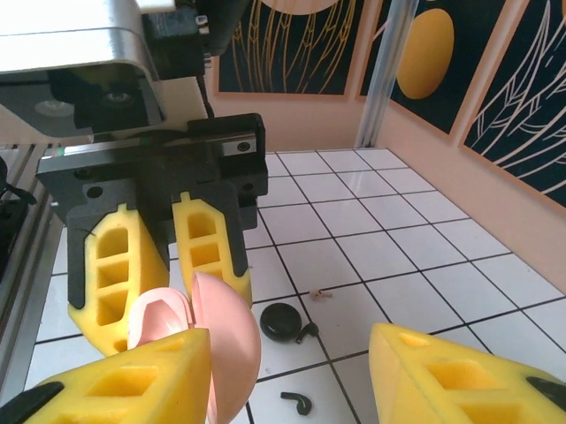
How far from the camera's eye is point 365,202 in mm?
667

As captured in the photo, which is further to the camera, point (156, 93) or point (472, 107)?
point (472, 107)

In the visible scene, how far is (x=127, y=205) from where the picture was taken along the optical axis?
0.138m

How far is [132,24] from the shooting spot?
0.092 meters

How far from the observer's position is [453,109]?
685 mm

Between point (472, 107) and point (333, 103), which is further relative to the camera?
point (333, 103)

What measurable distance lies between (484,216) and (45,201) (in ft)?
2.492

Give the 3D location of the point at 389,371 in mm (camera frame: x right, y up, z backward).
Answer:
(24, -34, -76)

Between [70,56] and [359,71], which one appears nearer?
[70,56]

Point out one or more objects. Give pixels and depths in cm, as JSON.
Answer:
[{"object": "tiny pink scrap", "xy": [320, 294], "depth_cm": 46.1}]

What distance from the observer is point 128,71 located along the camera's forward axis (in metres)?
0.090

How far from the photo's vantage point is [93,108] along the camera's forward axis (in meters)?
0.100

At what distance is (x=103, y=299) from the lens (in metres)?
0.124

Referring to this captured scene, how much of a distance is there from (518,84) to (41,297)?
751 mm

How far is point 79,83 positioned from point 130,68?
1.4cm

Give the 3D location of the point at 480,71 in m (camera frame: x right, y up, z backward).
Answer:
(0.355, 0.258, -0.621)

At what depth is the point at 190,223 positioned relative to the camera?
139mm

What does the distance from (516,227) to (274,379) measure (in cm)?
48.6
